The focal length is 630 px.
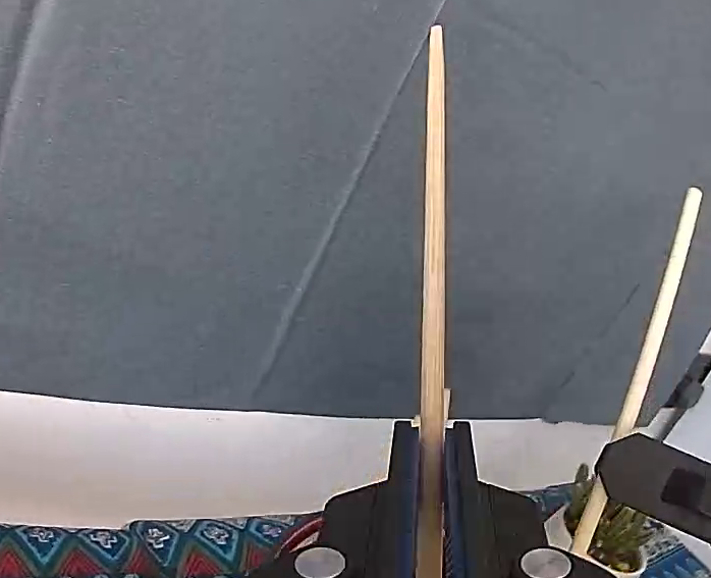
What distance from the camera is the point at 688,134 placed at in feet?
1.618

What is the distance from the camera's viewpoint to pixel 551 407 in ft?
2.058

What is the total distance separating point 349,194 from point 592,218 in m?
0.229

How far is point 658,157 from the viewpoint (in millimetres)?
488

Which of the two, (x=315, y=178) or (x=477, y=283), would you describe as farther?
(x=477, y=283)

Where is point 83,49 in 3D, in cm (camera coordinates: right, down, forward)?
(-13.1, -11.1, 26.1)

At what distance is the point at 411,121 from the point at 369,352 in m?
0.172

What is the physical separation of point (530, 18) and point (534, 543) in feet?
1.163

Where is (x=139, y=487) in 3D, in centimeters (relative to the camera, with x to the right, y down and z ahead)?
(-13.3, 11.9, 35.2)

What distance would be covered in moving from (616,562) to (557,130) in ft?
0.970

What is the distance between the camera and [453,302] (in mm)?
466

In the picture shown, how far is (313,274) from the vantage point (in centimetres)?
39.4

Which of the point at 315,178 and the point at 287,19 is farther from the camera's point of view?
the point at 315,178

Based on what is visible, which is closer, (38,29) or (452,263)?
(38,29)

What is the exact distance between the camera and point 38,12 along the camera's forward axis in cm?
24.1

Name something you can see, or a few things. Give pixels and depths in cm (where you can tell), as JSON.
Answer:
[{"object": "grey sheet", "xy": [123, 31], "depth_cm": 26.5}, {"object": "wooden chopstick", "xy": [434, 234]}]

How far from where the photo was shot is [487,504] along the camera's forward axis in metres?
0.094

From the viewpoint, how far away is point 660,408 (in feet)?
2.509
